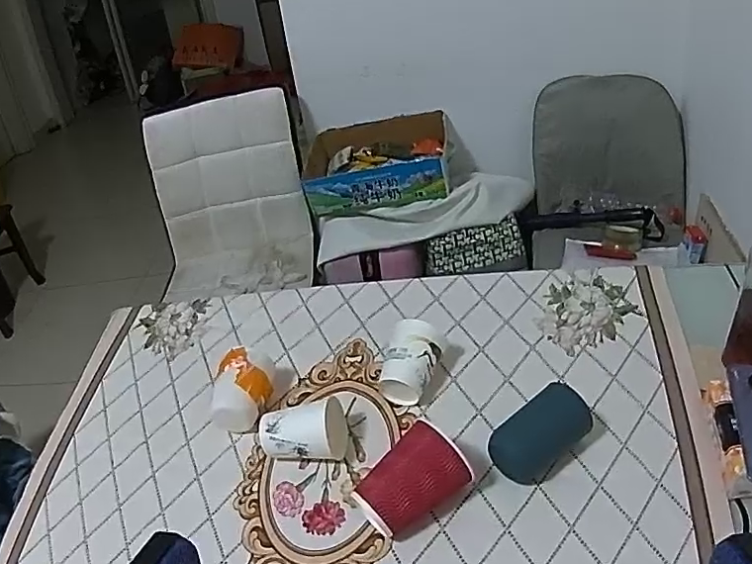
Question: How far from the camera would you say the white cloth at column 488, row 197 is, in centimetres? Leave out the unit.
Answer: 140.0

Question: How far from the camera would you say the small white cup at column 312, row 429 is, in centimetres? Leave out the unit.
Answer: 64.2

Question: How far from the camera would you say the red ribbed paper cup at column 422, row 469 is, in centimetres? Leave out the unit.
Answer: 58.6

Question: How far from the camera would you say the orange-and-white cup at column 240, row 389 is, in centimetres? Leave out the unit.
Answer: 69.0

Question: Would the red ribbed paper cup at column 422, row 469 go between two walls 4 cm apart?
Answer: No.

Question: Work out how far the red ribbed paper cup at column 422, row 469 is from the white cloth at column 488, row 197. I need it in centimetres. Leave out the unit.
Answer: 96.0

